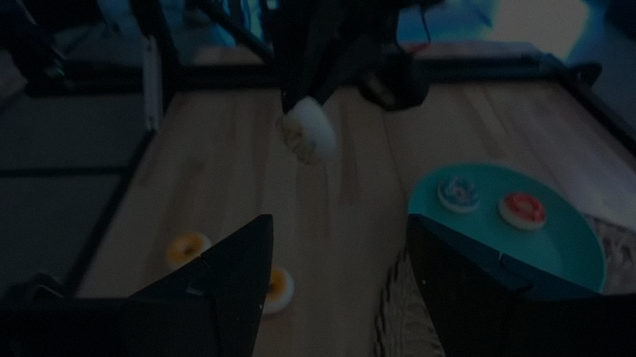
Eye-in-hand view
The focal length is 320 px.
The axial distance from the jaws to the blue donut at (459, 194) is 26 cm.
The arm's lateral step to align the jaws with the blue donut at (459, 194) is 16 cm to the right.
